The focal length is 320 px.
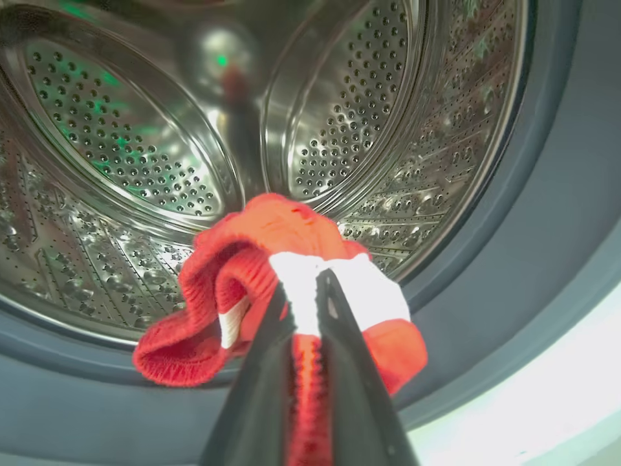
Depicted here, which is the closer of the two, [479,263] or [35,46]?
[479,263]

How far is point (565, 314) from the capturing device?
139 mm

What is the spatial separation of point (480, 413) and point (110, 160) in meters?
0.49

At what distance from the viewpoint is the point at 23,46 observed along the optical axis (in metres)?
0.34

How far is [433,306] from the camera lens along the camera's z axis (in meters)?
0.18

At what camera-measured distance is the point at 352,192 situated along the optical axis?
0.48 metres

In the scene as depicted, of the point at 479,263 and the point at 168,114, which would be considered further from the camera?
the point at 168,114

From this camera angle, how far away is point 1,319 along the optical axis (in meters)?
0.17

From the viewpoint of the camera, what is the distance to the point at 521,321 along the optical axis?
0.14m

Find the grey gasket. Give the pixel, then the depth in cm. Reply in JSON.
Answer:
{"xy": [22, 388], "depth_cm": 15.0}

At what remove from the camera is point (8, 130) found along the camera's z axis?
0.34 m

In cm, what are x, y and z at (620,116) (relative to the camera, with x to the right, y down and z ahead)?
(10.4, -3.9, 10.3)

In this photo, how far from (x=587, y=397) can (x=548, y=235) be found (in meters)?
0.14

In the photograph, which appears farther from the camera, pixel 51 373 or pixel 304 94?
pixel 304 94

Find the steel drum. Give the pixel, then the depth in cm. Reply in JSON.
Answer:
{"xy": [119, 129], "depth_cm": 41.0}

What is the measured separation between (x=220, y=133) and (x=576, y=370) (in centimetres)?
43.4

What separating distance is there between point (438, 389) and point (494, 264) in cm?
7.3

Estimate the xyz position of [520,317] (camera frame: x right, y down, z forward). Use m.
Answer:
(0.097, 0.039, 0.141)

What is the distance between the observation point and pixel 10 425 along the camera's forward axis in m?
0.13
